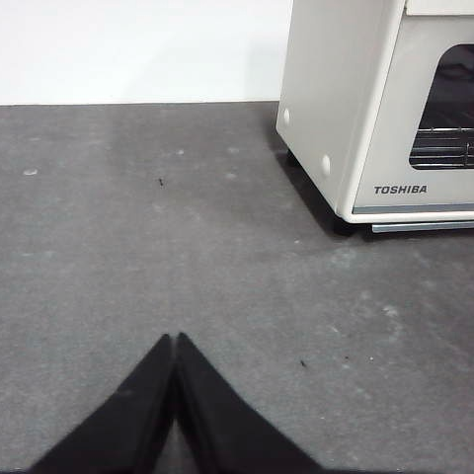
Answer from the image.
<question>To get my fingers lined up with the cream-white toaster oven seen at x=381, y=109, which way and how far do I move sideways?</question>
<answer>It's 0.141 meters to the right.</answer>
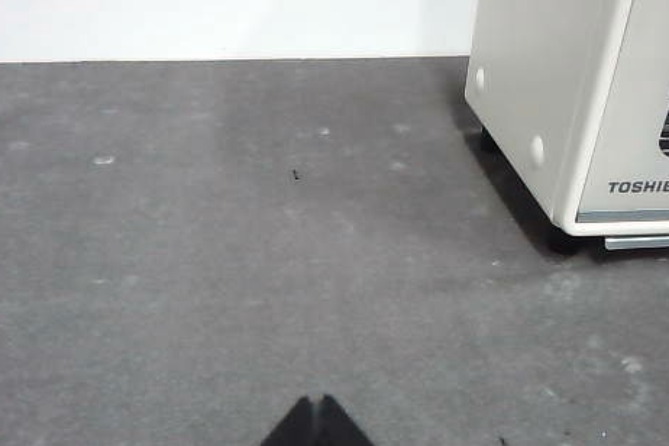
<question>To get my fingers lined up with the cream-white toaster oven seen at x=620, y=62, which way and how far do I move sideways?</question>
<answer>It's 0.140 meters to the right.</answer>
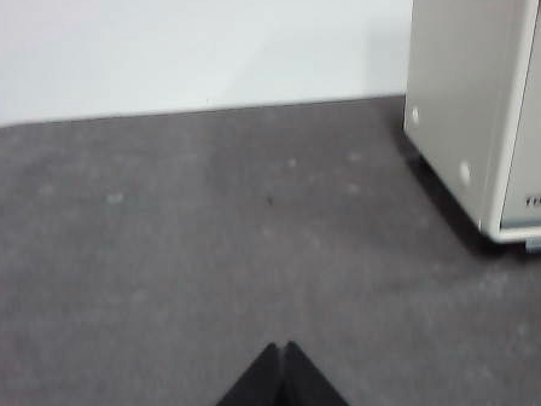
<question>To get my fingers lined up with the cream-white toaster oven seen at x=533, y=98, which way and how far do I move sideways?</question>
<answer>It's 0.143 meters to the right.</answer>
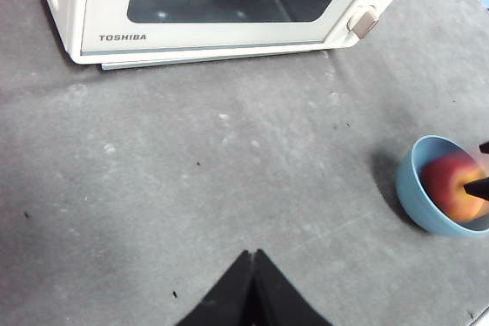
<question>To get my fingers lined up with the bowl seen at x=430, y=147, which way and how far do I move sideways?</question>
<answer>It's 0.210 meters to the right.</answer>
